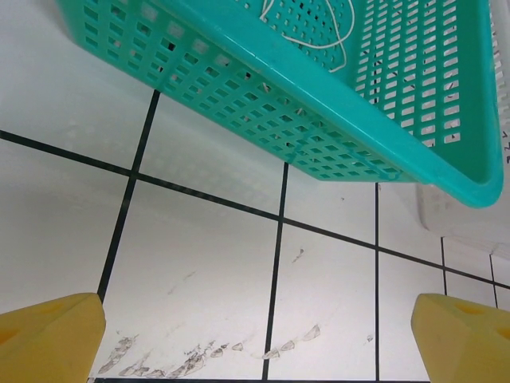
Which way, left or right, is the correct direction to pan the camera to centre the white basket at x=484, y=227? right
If you covered the half of the photo that doesn't show the part of the white basket at x=484, y=227, which half would stay visible, right or left? right
